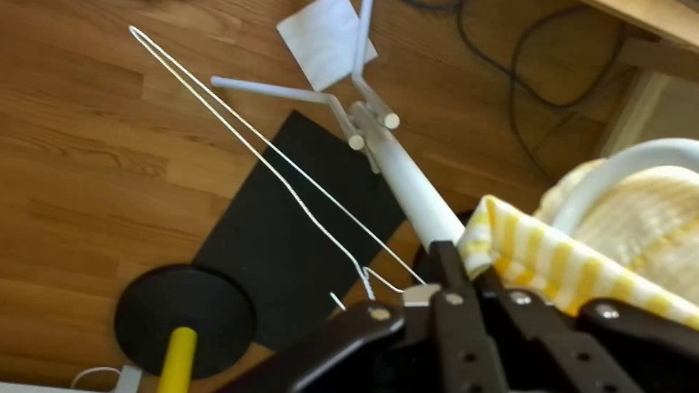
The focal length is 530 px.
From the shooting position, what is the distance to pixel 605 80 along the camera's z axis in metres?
1.39

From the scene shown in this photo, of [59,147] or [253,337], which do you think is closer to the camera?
[59,147]

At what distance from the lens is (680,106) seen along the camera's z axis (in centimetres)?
135.5

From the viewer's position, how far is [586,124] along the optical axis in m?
1.44

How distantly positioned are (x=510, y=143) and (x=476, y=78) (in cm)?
21.5

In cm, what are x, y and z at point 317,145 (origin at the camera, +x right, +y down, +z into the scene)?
(-7.6, -12.0, 126.4)

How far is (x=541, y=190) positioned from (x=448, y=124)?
36.1 centimetres

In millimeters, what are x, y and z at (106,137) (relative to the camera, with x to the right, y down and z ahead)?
(-543, -132, 1203)

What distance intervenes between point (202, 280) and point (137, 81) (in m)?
0.49

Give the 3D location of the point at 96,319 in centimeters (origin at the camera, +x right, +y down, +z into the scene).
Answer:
(-65.8, 32.0, 138.5)

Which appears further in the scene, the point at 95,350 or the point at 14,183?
the point at 95,350

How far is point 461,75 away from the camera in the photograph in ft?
4.33

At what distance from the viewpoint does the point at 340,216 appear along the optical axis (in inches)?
53.27

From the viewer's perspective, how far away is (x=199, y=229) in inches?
52.00

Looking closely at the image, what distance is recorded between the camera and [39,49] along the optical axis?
1110mm

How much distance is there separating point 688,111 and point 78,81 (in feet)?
4.76

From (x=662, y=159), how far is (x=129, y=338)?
4.467ft

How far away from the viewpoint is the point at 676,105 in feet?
4.48

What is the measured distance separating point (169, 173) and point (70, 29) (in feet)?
1.16

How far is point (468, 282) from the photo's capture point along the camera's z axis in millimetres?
139

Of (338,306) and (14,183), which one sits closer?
(14,183)
